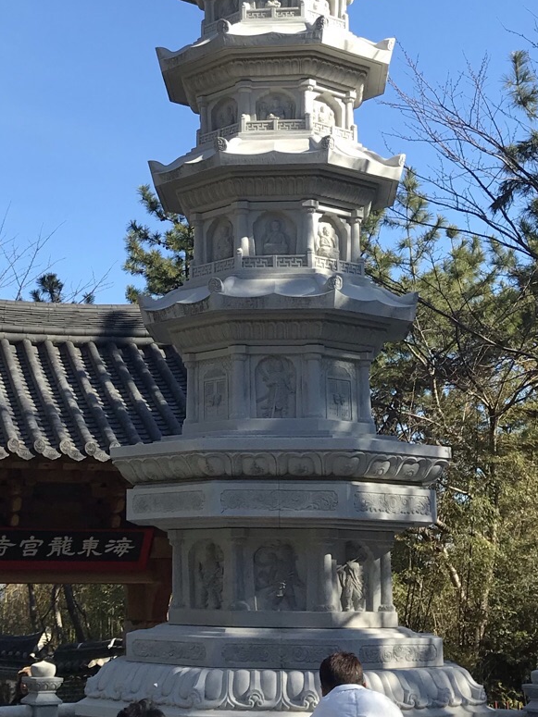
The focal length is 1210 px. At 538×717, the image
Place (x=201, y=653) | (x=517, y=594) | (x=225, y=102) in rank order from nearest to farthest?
(x=201, y=653) → (x=225, y=102) → (x=517, y=594)

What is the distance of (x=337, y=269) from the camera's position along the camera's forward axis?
9.13 m

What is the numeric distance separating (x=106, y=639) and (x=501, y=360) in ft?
37.5

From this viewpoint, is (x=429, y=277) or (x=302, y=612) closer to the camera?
(x=302, y=612)

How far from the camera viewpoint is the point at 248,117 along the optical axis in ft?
30.3

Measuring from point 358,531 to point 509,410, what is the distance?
406 inches

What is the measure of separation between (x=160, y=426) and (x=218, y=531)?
5.70m

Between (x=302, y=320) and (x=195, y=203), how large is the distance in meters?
1.40

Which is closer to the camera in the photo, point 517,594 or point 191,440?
point 191,440

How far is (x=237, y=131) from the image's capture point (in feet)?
30.5

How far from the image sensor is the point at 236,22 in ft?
30.8

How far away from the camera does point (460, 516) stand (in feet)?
53.2

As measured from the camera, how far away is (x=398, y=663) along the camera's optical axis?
27.2 feet

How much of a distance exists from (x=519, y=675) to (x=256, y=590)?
6789 millimetres

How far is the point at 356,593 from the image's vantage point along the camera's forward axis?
870 centimetres

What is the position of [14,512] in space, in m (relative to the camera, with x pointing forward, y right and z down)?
(12.60, -2.69, 1.62)

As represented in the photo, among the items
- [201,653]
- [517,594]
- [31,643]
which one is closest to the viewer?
[201,653]

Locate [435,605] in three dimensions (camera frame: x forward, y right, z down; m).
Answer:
(14.58, 1.92, 2.88)

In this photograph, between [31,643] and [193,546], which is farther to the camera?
[31,643]

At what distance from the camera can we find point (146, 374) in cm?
1525

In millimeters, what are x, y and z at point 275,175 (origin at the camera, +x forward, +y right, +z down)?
(8978, 44, -1371)

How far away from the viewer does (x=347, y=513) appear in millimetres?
8273

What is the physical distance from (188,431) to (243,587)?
1.22 meters
